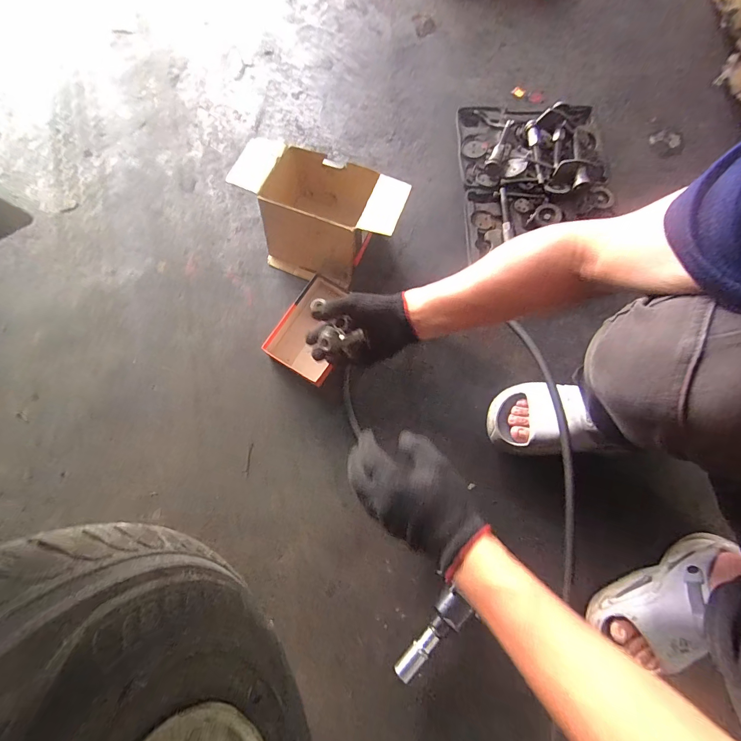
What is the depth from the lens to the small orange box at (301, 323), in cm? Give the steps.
Opposite edges: (342, 289), (288, 369)
Actual size across the view ≈ 18.1 cm
Apparent size = sqrt((342 - 288)^2 + (369 - 289)^2) = 97 px
Focal length ≈ 360 px
Distance from the camera = focal length * actual size / apparent size = 360 * 18.1 / 97 = 67.2 cm
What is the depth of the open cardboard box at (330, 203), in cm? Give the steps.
Opposite edges: (225, 180), (391, 234)
Actual size across the view ≈ 33.5 cm
Apparent size = sqrt((391 - 225)^2 + (234 - 180)^2) = 175 px
Distance from the camera = focal length * actual size / apparent size = 360 * 33.5 / 175 = 68.9 cm
